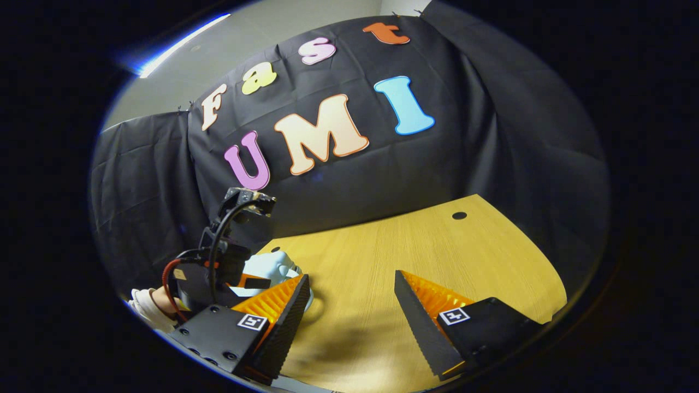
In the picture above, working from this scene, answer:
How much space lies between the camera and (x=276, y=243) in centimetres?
92.8

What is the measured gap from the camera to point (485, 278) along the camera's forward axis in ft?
0.89

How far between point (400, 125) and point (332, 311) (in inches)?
29.87

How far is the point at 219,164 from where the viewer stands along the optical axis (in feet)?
2.67

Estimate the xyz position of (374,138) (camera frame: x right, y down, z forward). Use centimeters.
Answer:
(10.2, -29.2, 65.9)

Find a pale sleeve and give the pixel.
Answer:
[147, 305]

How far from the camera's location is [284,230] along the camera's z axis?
2.991 ft

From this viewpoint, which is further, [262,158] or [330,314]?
[262,158]

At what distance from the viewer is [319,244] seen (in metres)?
0.75

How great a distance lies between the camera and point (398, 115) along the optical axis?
0.61 meters

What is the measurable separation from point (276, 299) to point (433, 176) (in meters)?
0.73

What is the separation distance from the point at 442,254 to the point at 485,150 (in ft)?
1.95

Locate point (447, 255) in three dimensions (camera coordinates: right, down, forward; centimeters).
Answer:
(27.3, 17.0, 41.1)

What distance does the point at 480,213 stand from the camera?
515mm

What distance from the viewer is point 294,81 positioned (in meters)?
0.64

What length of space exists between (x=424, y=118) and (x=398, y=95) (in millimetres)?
155

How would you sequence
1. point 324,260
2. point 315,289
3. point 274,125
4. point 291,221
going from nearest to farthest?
point 315,289
point 324,260
point 274,125
point 291,221

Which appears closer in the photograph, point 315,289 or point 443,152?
point 315,289

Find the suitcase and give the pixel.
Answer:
(270, 266)
